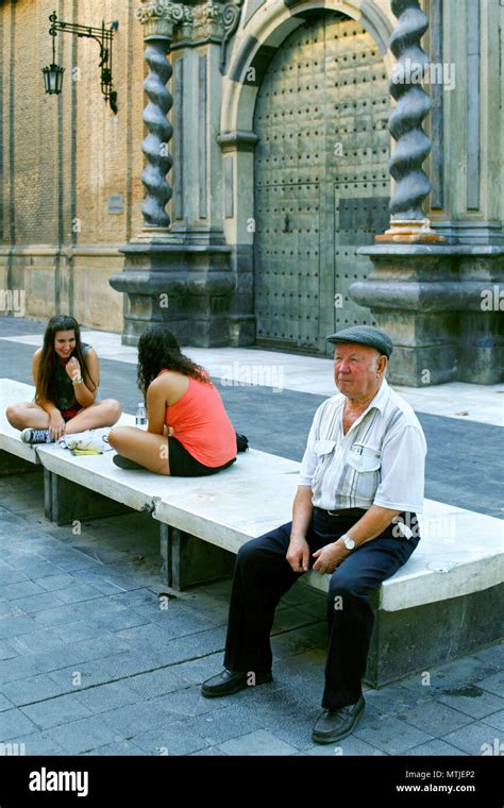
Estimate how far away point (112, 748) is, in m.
3.56
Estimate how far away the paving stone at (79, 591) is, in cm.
517.2
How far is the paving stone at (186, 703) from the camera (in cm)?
396.1
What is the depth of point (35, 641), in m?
4.55
